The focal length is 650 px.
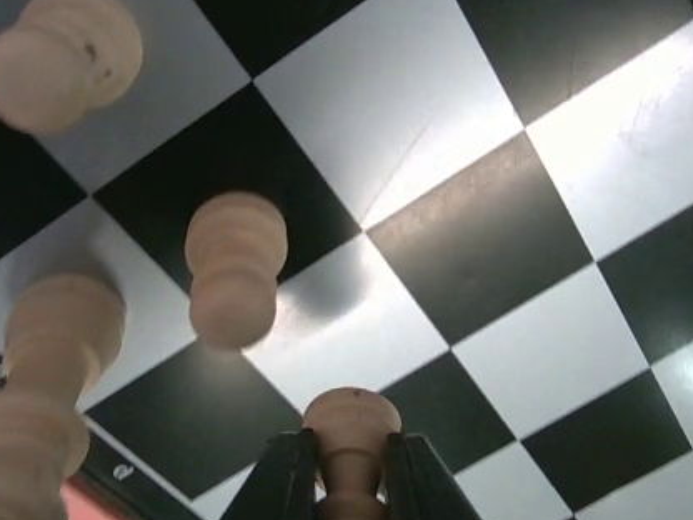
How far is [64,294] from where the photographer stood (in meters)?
0.104

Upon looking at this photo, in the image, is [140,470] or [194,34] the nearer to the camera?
[194,34]

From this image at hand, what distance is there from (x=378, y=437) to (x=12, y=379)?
54 millimetres

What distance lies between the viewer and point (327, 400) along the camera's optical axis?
0.106 metres

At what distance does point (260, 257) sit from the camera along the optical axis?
0.307 feet

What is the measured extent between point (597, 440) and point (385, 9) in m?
0.105

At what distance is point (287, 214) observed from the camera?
10.8 cm

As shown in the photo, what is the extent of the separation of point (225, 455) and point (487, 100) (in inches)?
3.36

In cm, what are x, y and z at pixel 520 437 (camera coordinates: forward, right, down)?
(14.2, 3.8, 3.8)

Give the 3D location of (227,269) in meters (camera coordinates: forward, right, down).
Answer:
(0.087, -0.016, 0.001)

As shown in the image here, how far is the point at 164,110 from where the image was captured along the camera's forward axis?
0.097 metres

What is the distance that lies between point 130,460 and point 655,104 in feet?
0.385

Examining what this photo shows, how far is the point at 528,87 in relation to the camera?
103 mm

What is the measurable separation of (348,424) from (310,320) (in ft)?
0.081

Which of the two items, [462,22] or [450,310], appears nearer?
[462,22]

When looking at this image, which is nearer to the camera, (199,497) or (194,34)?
(194,34)

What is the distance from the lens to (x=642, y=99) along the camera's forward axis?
0.106 m

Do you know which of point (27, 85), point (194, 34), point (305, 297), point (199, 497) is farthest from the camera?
point (199, 497)

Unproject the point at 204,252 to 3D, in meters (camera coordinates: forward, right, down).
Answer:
(0.098, -0.021, -0.001)

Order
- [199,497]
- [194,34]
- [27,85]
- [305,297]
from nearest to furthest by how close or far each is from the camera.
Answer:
[27,85] < [194,34] < [305,297] < [199,497]

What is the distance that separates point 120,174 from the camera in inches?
3.99

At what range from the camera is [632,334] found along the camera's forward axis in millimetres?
131
